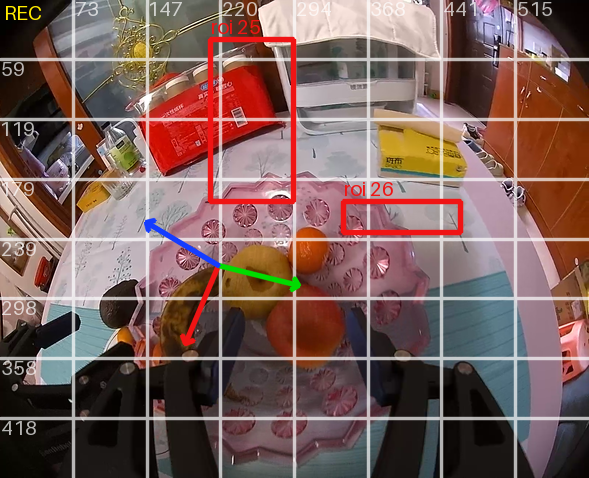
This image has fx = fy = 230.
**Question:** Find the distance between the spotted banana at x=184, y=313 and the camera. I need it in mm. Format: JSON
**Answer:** {"value_mm": 190}

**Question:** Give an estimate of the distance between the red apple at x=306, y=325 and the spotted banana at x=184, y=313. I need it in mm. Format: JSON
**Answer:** {"value_mm": 118}

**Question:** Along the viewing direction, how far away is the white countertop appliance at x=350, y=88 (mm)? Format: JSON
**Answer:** {"value_mm": 294}

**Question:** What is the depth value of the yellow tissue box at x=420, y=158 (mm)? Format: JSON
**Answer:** {"value_mm": 253}

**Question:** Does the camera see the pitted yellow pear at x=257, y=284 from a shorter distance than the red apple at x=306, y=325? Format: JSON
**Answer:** {"value": false}

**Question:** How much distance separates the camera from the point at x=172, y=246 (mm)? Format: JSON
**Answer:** {"value_mm": 231}

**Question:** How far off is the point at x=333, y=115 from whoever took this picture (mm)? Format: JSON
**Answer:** {"value_mm": 365}

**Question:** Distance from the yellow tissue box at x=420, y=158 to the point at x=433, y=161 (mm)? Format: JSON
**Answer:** {"value_mm": 22}

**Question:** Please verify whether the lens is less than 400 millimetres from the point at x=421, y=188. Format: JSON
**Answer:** {"value": true}

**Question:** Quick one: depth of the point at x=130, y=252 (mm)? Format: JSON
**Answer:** {"value_mm": 337}

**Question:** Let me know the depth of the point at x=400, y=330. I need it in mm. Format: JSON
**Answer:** {"value_mm": 148}

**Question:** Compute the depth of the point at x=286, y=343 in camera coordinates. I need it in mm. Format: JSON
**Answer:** {"value_mm": 160}

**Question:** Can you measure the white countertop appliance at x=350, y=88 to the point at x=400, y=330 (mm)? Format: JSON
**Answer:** {"value_mm": 363}

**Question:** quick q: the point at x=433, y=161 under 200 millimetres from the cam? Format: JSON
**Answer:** {"value": false}

